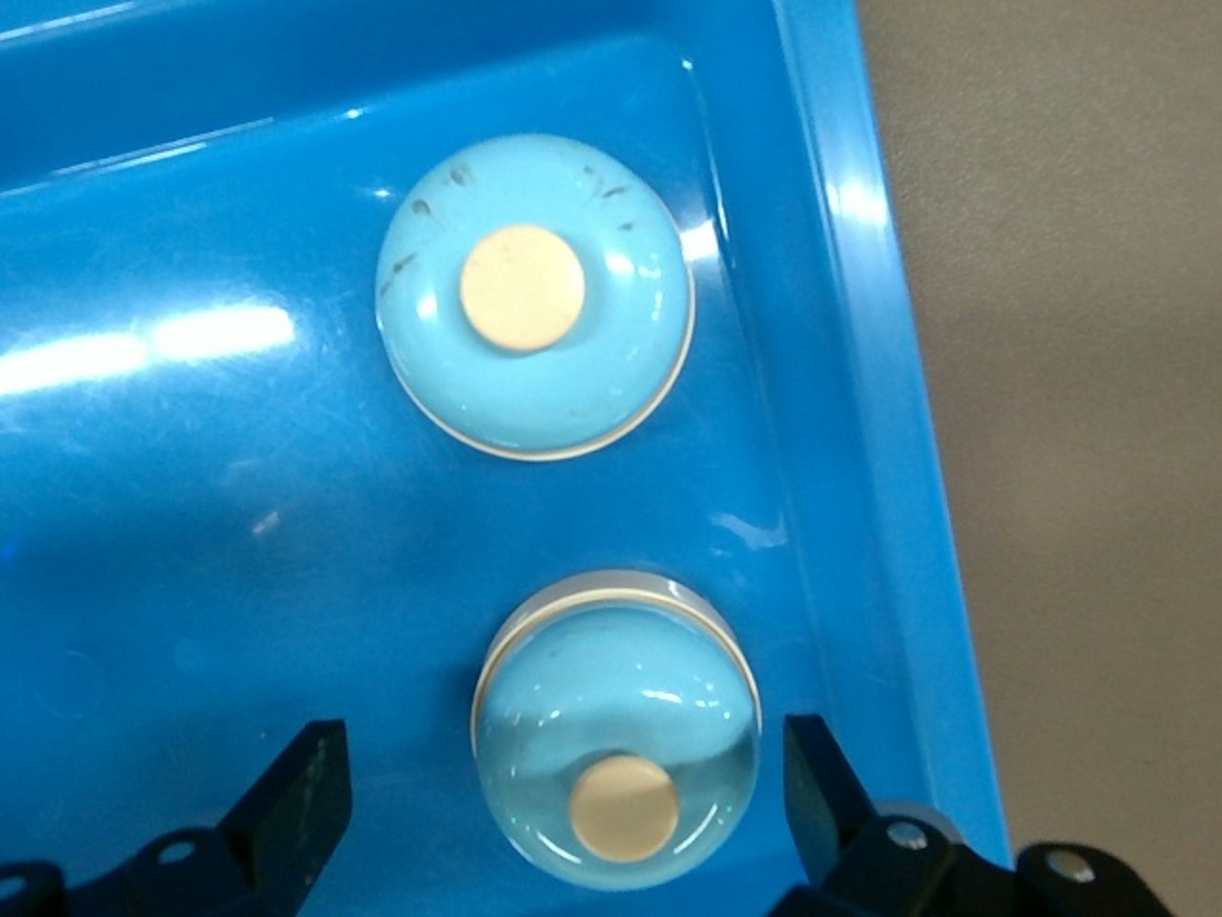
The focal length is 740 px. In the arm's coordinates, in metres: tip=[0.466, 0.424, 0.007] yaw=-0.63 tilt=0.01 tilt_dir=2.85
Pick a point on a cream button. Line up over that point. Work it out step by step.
Cream button: at (625, 810)
Spot straight below the gripper: (566, 730)
Gap right in the image ≈ 0.013 m
Gap up in the image ≈ -0.001 m
Image right, in the arm's axes = (cos(yaw), sin(yaw)) = (cos(-0.63), sin(-0.63)) = (0.808, -0.589)
Image up, in the arm's axes = (-sin(yaw), cos(yaw)) = (0.589, 0.808)
Move = gap right · image right + gap up · image up = 0.013 · (0.808, -0.589) + (-0.001) · (0.589, 0.808) = (0.010, -0.008) m
New position = tip + move = (0.466, 0.424) + (0.010, -0.008) = (0.476, 0.416) m
Length of the move = √(0.010² + (-0.008)²) = 0.013 m
Lined up before moving (within 0.02 m)? 0.013 < 0.02, so yes
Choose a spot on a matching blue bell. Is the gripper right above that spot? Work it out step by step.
Matching blue bell: at (535, 295)
Spot straight below the gripper: (566, 730)
Gap right in the image ≈ -0.001 m
Gap up in the image ≈ 0.092 m
Image right, in the arm's axes = (cos(yaw), sin(yaw)) = (cos(-0.63), sin(-0.63)) = (0.808, -0.589)
Image up, in the arm's axes = (-sin(yaw), cos(yaw)) = (0.589, 0.808)
Move = gap right · image right + gap up · image up = -0.001 · (0.808, -0.589) + 0.092 · (0.589, 0.808) = (0.053, 0.075) m
New position = tip + move = (0.466, 0.424) + (0.053, 0.075) = (0.519, 0.499) m
Length of the move = √(0.053² + 0.075²) = 0.092 m
Lined up (within 0.02 m)? 0.092 ≥ 0.02, so no
